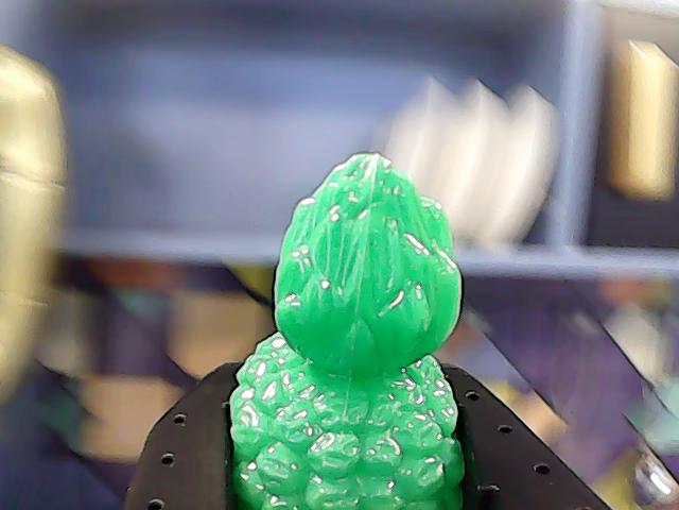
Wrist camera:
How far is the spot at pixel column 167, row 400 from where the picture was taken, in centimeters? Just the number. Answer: 41.5
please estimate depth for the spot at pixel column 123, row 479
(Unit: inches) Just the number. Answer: 16.3
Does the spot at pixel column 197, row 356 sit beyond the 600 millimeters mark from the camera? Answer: No
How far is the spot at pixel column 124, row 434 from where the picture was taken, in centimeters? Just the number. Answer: 41.3
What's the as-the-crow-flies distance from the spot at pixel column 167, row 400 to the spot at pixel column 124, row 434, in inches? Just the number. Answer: 1.3
